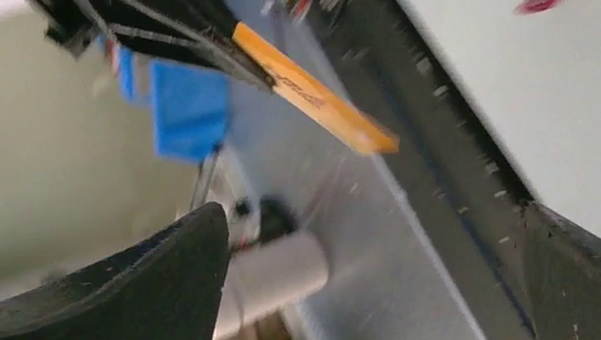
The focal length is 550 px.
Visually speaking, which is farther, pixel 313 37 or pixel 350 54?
pixel 313 37

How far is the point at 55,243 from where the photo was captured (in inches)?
78.21

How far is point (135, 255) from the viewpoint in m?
0.107

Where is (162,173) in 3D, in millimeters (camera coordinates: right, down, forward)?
(-473, 10, 1993)

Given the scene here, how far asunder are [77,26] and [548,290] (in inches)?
9.20

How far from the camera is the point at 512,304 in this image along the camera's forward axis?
0.431 m

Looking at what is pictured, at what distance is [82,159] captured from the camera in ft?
5.904

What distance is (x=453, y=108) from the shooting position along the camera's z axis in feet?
1.419

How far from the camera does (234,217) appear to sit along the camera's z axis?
3.063 ft

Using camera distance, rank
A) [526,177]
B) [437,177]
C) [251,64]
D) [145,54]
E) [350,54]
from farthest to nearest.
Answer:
[350,54], [437,177], [526,177], [145,54], [251,64]

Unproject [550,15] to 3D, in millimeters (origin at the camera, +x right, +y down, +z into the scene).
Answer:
(160, -99, 328)

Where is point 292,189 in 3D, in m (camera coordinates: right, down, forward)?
(-0.009, 0.025, 0.746)

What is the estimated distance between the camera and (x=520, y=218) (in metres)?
0.401

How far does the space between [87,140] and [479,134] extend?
1555 millimetres

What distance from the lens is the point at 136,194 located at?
199.9 centimetres

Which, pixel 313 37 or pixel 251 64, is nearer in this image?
pixel 251 64

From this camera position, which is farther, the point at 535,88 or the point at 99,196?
the point at 99,196

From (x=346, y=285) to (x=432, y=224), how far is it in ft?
0.726

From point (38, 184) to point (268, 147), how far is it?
4.126ft

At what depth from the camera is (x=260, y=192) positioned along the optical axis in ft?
2.788

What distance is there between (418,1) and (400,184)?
17.3 centimetres

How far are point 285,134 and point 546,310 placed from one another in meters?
0.610

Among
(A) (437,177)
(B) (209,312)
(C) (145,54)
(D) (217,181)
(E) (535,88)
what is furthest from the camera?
(D) (217,181)
